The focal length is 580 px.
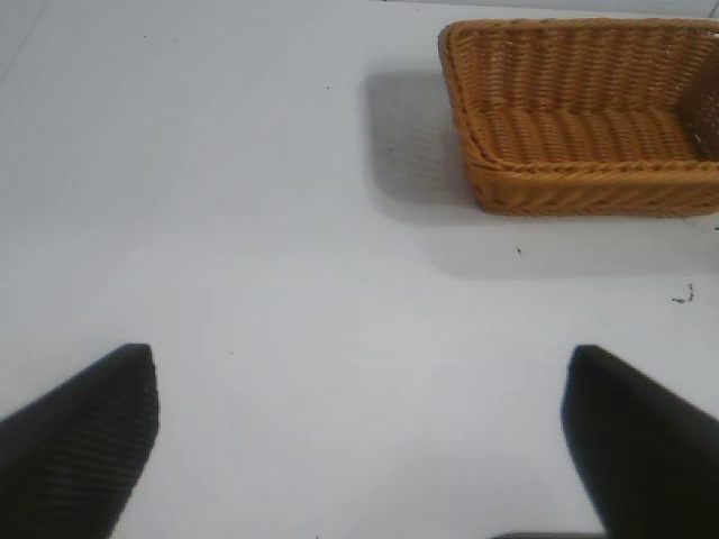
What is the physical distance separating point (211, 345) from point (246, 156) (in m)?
0.17

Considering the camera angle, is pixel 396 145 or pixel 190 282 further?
pixel 396 145

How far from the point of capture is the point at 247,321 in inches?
14.87

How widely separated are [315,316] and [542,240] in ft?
0.57

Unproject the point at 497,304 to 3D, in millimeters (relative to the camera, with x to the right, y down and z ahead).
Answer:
(88, 34, 392)

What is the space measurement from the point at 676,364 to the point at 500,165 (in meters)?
0.17

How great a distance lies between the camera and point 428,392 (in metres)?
0.35

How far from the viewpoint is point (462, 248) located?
16.43 inches

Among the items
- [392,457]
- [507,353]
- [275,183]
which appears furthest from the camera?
[275,183]

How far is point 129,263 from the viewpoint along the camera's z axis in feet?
1.32

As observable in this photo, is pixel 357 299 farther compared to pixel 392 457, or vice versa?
pixel 357 299

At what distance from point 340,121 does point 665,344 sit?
29.8 centimetres

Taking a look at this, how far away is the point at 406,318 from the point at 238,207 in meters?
0.15

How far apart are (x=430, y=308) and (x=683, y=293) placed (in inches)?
6.95

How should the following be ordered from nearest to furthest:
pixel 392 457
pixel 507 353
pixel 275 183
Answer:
pixel 392 457 < pixel 507 353 < pixel 275 183

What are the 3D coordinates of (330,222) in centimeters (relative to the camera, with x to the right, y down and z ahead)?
(-2.6, -2.3, 42.8)

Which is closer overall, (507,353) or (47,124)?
(507,353)

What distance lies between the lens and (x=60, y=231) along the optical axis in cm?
41.5

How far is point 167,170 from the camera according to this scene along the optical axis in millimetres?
452

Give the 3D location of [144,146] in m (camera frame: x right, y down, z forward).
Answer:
(-0.177, -0.086, 0.466)

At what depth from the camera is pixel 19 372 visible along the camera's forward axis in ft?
1.16

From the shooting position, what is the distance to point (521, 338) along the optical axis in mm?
377

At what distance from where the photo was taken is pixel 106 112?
48.5 centimetres
